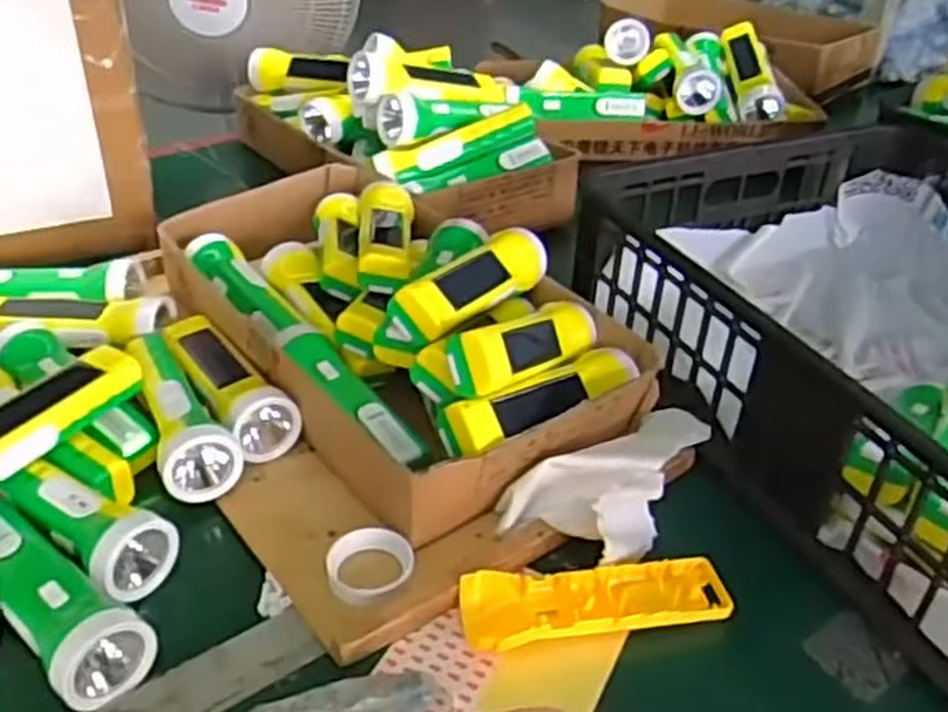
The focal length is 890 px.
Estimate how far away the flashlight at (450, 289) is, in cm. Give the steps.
Edges: (374, 339), (544, 245)
Real size ≈ 14.7 cm
Size in the image = sqrt((544 - 374)^2 + (339 - 245)^2) = 194 px
Distance from the camera = focal length * real size / size in the image = 890 * 14.7 / 194 = 67.4 cm
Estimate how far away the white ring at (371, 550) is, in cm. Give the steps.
Edges: (324, 562), (415, 562)
Real size ≈ 5.7 cm
Size in the image = 415 - 324 = 91 px
Distance from the camera = focal length * real size / size in the image = 890 * 5.7 / 91 = 55.7 cm
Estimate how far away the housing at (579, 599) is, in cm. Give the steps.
Edges: (459, 613), (731, 595)
Real size ≈ 16.8 cm
Size in the image = sqrt((731 - 459)^2 + (613 - 595)^2) = 273 px
Distance from the camera = focal length * real size / size in the image = 890 * 16.8 / 273 = 54.8 cm
